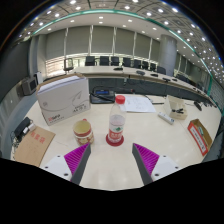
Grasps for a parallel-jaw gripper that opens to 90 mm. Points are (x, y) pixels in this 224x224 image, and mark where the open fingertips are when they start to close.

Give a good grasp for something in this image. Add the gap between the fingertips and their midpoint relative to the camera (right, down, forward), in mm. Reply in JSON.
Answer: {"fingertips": [[111, 105], [127, 107]], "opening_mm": 53, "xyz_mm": [21, -18, 287]}

